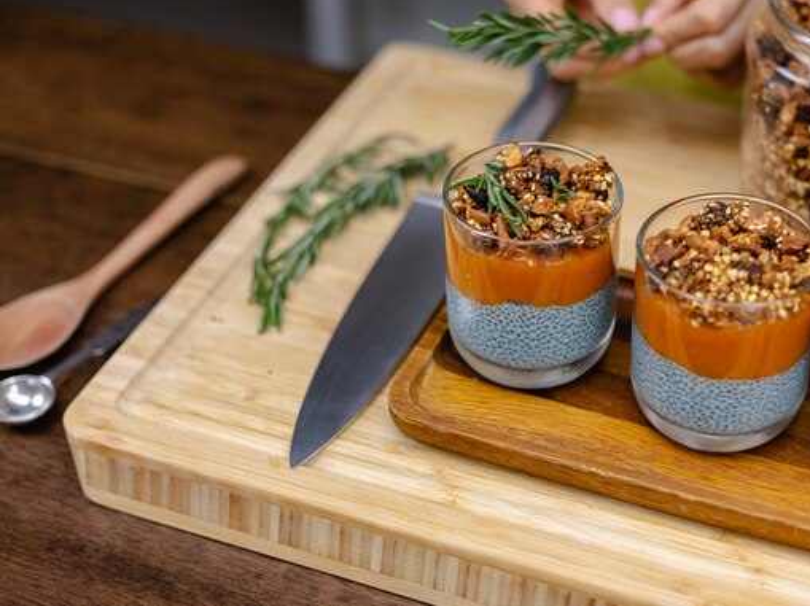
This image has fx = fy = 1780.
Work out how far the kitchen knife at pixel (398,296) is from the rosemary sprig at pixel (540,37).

About 16.9cm, straight-line.

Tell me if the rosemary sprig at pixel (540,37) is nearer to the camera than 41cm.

No

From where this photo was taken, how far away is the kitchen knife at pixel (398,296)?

Roughly 88.9cm.

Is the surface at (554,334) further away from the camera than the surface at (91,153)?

No

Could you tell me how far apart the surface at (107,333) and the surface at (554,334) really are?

Around 24.7cm, point to point.

